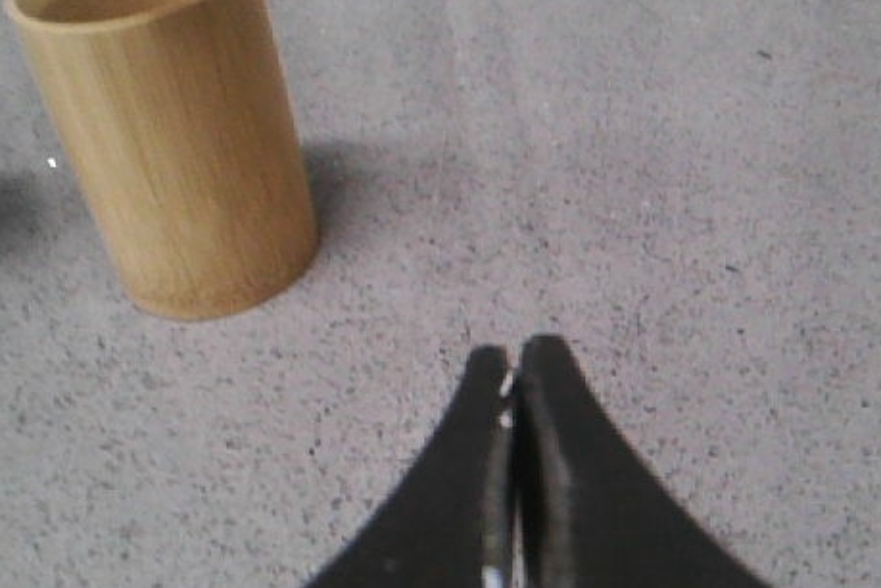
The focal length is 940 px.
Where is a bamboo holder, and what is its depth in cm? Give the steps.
Location: (144, 27)
Endpoints: (71, 161), (283, 79)
Span in pixels = √((283 - 71)² + (161 - 79)²) = 227 px
Physical span ≈ 7.7 cm
Distance from the camera = focal length × physical span / span in pixels = 940 × 7.7 / 227 = 31.9 cm
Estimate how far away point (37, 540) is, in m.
0.290
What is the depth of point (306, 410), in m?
0.325
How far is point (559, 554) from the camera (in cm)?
7.2
